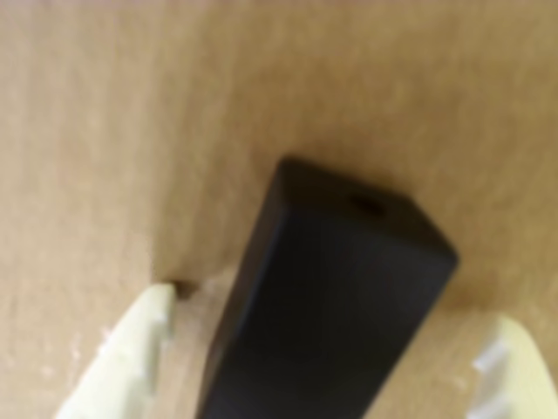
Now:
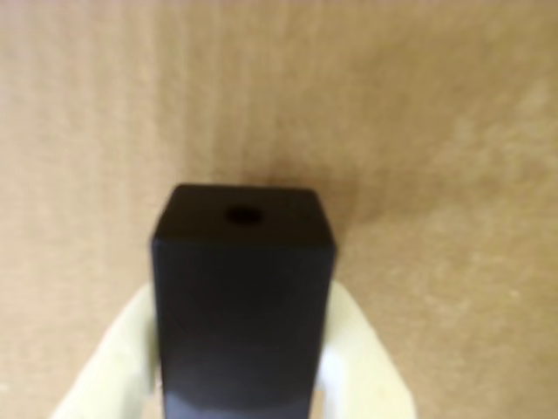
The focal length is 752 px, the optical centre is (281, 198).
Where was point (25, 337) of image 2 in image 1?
[14, 293]
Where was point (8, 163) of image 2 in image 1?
[66, 46]
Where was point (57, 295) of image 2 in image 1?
[78, 241]
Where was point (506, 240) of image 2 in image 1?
out of view
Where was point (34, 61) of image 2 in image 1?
out of view
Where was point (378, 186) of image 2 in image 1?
[536, 161]
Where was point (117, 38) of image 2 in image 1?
out of view
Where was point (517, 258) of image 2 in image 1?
out of view
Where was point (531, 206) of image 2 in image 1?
out of view
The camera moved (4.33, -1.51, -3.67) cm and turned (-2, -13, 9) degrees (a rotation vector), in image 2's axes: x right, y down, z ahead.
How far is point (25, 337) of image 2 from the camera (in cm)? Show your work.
Same point in image 1: (14, 293)
Lens distortion: small
Corrected for the turn = (14, 293) rotated by (2, 13, -9) degrees = (210, 288)
Parallax in x = 210 - 25 = 185 px
Pixels from centre = 210 - 281 = -71 px
Depth = (focal length × move right - pixels from centre × move ahead) / parallax = (752 × 4.33 - (-71) × (-3.67)) / 185 = (3256.16 - 260.57) / 185 = 2995.59 / 185 = 16.2 cm
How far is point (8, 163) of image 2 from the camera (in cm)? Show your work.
Same point in image 1: (66, 46)
Lens distortion: small
Corrected for the turn = (66, 46) rotated by (2, 13, -9) degrees = (219, 47)
Parallax in x = 219 - 8 = 211 px
Pixels from centre = 219 - 281 = -62 px
Depth = (focal length × move right - pixels from centre × move ahead) / parallax = (752 × 4.33 - (-62) × (-3.67)) / 211 = (3256.16 - 227.54) / 211 = 3028.62 / 211 = 14.4 cm
